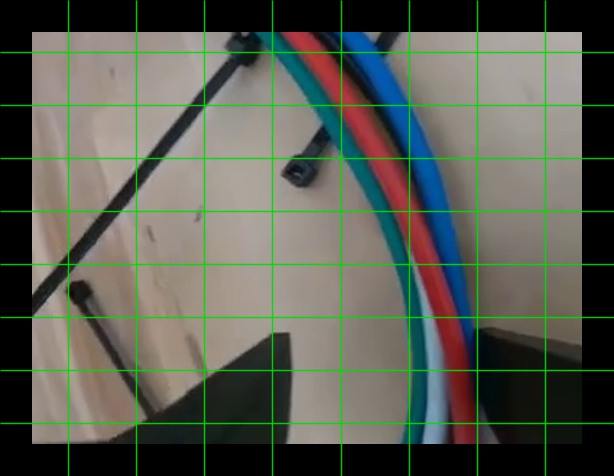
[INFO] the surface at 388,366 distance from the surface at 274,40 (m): 0.08
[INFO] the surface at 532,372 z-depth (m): 0.09
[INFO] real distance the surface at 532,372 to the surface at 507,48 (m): 0.06
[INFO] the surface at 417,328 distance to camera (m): 0.11
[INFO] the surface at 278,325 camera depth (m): 0.14
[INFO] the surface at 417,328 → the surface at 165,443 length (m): 0.07
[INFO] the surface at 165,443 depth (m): 0.06
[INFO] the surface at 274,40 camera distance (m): 0.12
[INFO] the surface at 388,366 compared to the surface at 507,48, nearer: surface at 507,48
